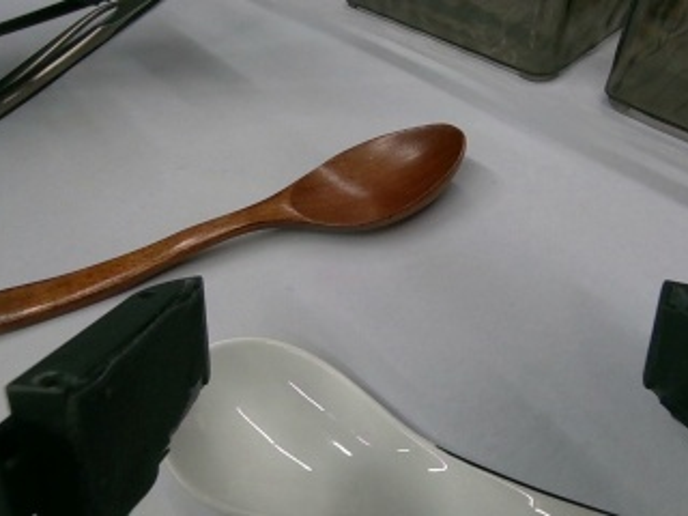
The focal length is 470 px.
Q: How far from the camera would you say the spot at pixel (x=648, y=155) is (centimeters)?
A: 16.6cm
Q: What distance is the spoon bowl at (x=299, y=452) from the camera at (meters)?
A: 0.124m
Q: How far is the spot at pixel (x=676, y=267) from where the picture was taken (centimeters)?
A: 13.6cm
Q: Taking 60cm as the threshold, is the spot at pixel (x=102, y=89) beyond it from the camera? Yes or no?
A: No
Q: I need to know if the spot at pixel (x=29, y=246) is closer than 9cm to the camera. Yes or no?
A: No
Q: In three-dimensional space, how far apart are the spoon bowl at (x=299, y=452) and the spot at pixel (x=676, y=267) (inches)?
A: 4.9in
